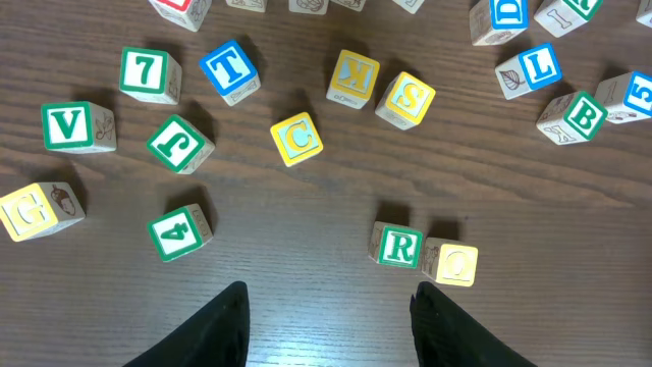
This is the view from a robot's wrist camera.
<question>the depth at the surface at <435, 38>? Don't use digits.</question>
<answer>Twenty-eight centimetres</answer>
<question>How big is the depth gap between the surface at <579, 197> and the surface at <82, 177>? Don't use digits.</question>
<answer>Five centimetres</answer>
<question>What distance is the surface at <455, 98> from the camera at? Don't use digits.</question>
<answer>Twenty-eight centimetres</answer>
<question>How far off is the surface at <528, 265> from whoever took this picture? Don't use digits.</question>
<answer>Twenty-nine centimetres</answer>
